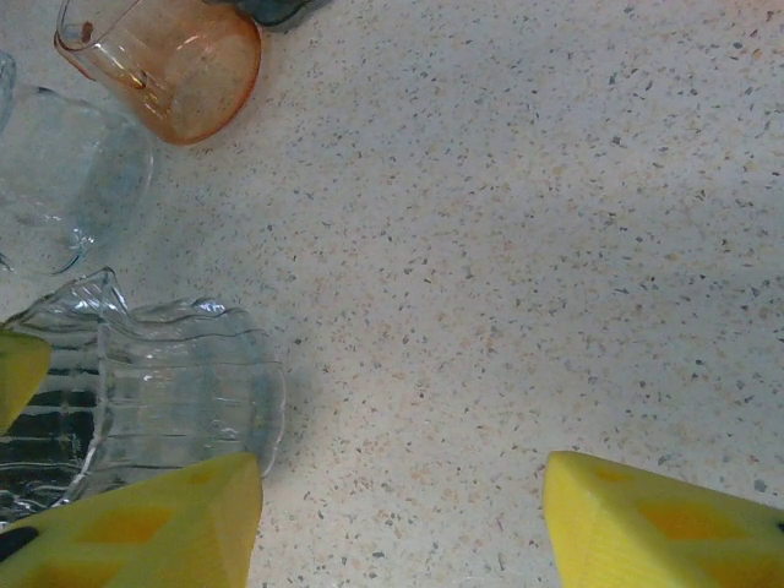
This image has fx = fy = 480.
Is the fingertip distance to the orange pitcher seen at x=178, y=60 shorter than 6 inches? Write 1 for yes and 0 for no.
0

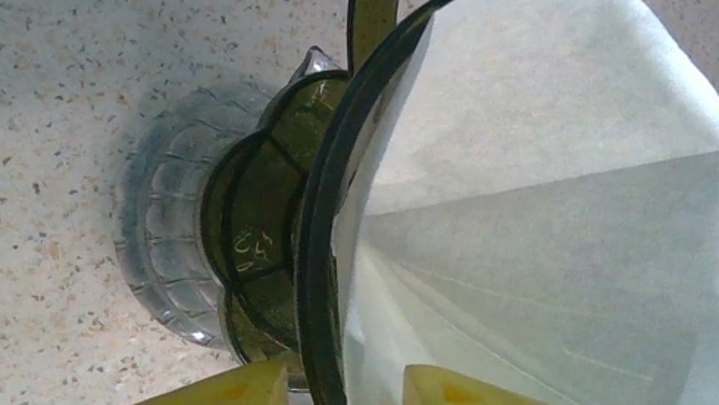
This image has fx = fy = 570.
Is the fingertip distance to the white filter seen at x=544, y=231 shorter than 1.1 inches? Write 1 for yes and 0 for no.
0

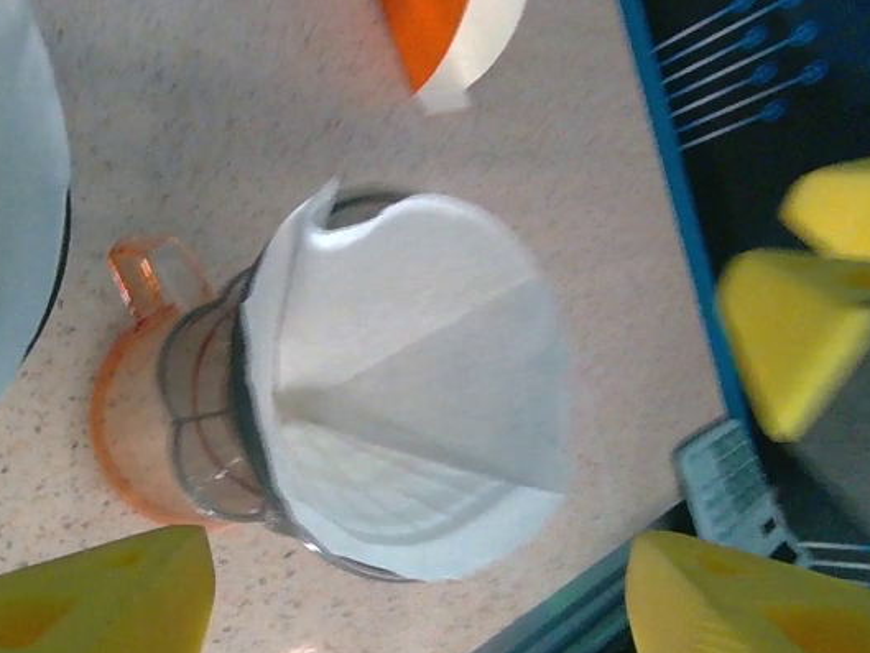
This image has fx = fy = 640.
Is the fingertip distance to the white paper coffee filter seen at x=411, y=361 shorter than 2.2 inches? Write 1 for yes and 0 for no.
0

